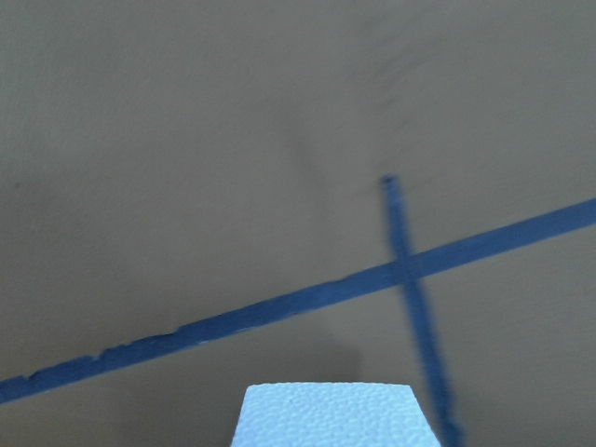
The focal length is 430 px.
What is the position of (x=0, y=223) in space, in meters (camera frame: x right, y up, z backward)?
(-0.124, 0.001, -0.180)

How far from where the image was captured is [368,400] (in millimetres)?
148

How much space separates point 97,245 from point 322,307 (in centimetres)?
9.7

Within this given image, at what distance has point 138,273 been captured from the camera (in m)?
0.18

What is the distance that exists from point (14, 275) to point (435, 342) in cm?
17.7

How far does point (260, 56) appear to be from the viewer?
0.559ft

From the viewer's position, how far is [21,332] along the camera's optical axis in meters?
0.18

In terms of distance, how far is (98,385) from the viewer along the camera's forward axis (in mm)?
184

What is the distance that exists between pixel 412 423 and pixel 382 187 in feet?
0.28

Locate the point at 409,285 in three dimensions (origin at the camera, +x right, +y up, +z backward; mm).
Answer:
(45, -24, -175)

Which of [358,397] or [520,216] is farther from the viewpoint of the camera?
[520,216]

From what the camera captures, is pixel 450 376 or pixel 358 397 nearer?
pixel 358 397

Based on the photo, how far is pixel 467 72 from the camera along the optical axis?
0.17 meters

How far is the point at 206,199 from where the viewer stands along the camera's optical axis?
176 mm

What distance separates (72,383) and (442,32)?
209mm

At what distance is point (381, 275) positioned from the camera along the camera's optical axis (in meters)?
0.17

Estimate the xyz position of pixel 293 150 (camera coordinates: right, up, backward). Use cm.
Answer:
(-0.2, 3.0, -17.3)

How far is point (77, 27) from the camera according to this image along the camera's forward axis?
172 mm

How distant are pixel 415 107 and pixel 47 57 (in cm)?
14.9

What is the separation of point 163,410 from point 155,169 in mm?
102

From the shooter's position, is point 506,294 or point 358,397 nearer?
point 358,397
